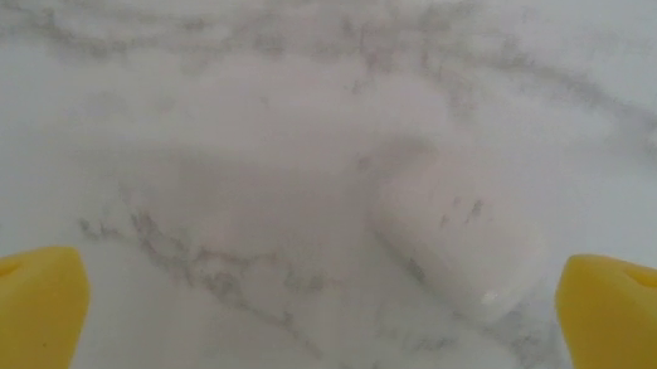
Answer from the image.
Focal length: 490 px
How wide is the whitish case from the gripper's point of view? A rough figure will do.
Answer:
6 centimetres.
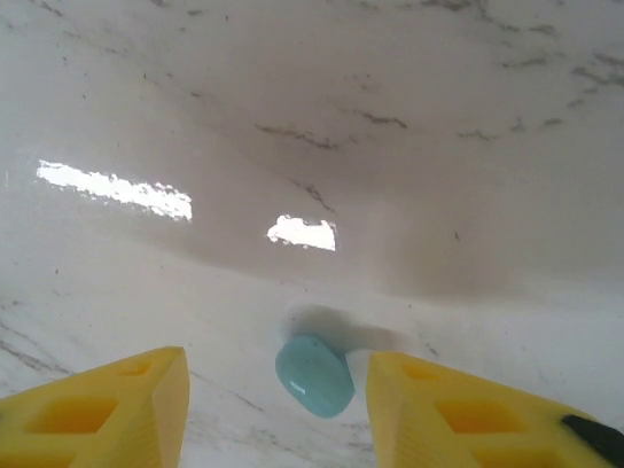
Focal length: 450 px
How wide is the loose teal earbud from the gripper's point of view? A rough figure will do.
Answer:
2 centimetres.
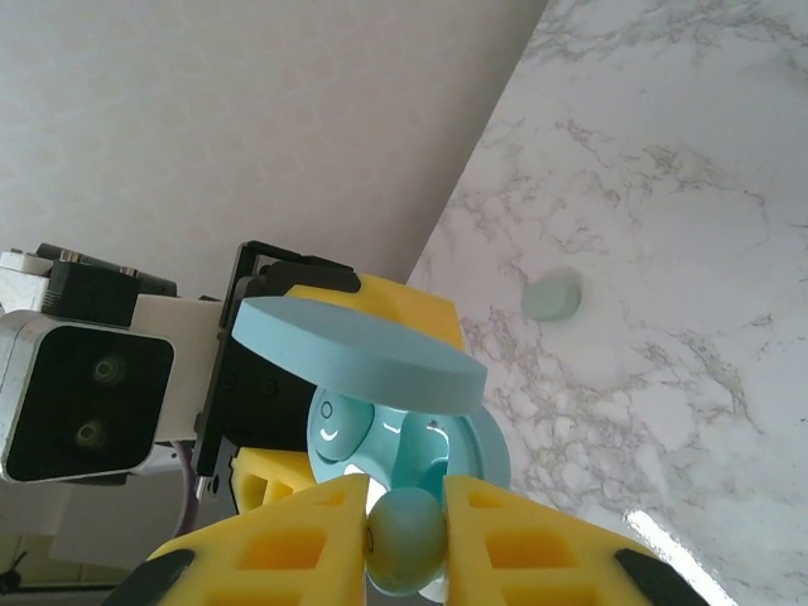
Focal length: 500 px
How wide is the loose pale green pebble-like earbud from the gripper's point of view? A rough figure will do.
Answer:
6 centimetres.
